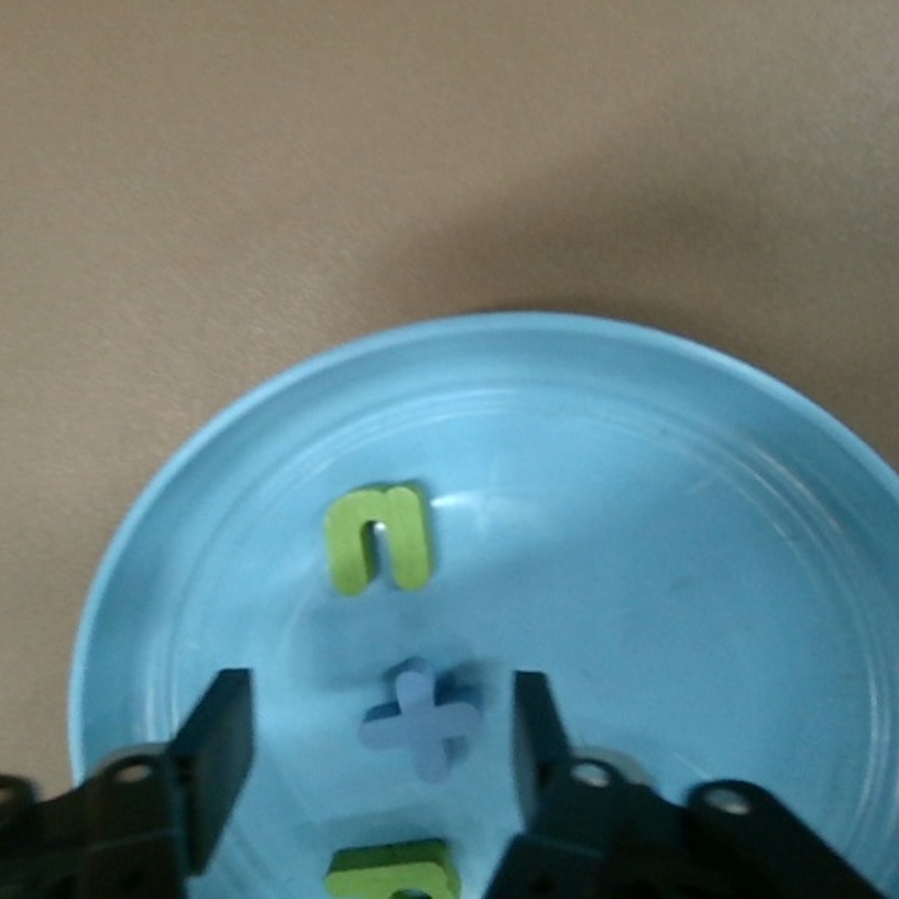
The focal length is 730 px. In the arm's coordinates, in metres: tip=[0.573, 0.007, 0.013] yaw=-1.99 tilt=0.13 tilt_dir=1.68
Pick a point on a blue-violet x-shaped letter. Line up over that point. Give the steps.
Blue-violet x-shaped letter: at (420, 718)
Where the gripper would land: (386, 710)
Gap right in the picture: about 0.008 m
Gap up in the picture: about -0.002 m
Picture right, in the arm's axes = (cos(yaw), sin(yaw)) = (cos(-1.99), sin(-1.99)) = (-0.407, -0.913)
Picture up, in the arm's axes = (-sin(yaw), cos(yaw)) = (0.913, -0.407)
Move = gap right * picture right + gap up * picture up = 0.008 * (-0.407, -0.913) + (-0.002) * (0.913, -0.407) = (-0.005, -0.006) m
Target = tip + move = (0.573, 0.007) + (-0.005, -0.006) = (0.568, 0.001) m
Distance to move = sqrt((-0.005)^2 + (-0.006)^2) = 0.008 m
Lined up before the move (within 0.02 m)? 0.008 < 0.02, so yes
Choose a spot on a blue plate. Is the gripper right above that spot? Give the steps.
Blue plate: at (720, 562)
Where the gripper would land: (386, 710)
Gap right in the picture: about 0.077 m
Gap up in the picture: about 0.036 m
Picture right, in the arm's axes = (cos(yaw), sin(yaw)) = (cos(-1.99), sin(-1.99)) = (-0.407, -0.913)
Picture up, in the arm's axes = (-sin(yaw), cos(yaw)) = (0.913, -0.407)
Move = gap right * picture right + gap up * picture up = 0.077 * (-0.407, -0.913) + 0.036 * (0.913, -0.407) = (0.002, -0.085) m
Target = tip + move = (0.573, 0.007) + (0.002, -0.085) = (0.575, -0.078) m
Distance to move = sqrt(0.002^2 + (-0.085)^2) = 0.085 m
Lined up (within 0.02 m)? 0.085 >= 0.02, so no
